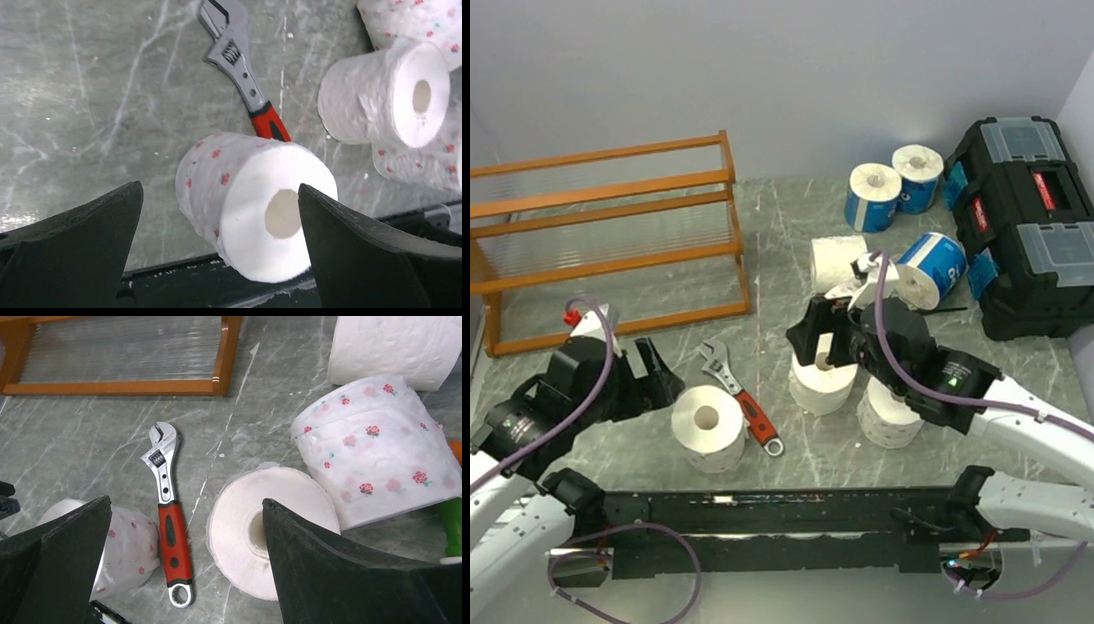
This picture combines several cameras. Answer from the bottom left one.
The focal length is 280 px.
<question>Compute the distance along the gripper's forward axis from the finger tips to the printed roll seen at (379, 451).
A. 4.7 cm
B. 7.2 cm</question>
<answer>B</answer>
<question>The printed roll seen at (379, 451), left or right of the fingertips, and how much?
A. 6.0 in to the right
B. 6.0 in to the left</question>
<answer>A</answer>
